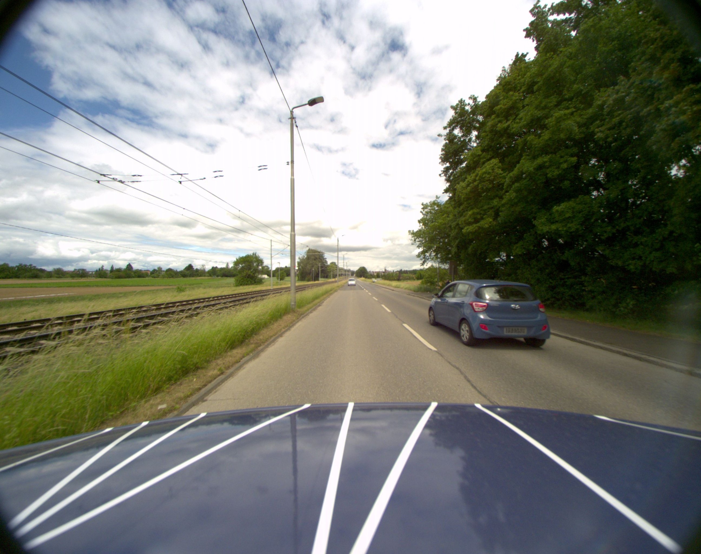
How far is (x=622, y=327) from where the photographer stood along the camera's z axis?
831 centimetres

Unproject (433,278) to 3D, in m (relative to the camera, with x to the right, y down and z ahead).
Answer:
(11.46, -0.21, 34.65)

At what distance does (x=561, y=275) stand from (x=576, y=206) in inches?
157

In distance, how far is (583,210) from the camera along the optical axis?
812cm

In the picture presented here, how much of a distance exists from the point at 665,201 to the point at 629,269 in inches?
80.2

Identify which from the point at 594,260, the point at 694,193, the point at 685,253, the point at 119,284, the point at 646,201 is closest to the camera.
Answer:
the point at 694,193

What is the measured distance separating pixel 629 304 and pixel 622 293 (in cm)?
62

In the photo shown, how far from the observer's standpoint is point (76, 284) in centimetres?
7619

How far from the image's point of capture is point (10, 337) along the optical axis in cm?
735

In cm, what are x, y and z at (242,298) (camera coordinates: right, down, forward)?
(-932, 160, 2105)

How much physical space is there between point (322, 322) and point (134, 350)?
6.59m

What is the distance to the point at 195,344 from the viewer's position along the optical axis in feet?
13.8

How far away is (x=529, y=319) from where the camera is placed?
3795 millimetres

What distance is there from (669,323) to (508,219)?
243 inches

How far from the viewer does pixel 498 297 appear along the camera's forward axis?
490 cm

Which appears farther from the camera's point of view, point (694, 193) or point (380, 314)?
point (380, 314)

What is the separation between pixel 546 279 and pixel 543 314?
9846mm

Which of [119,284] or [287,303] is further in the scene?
[119,284]

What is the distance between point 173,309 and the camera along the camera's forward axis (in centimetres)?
1408

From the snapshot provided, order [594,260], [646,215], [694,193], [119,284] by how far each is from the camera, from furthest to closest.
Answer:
[119,284], [594,260], [646,215], [694,193]

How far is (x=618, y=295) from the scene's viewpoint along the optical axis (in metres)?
9.03

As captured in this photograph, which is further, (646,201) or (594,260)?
(594,260)

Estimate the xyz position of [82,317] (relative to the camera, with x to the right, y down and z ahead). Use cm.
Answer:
(-1168, 165, 1069)
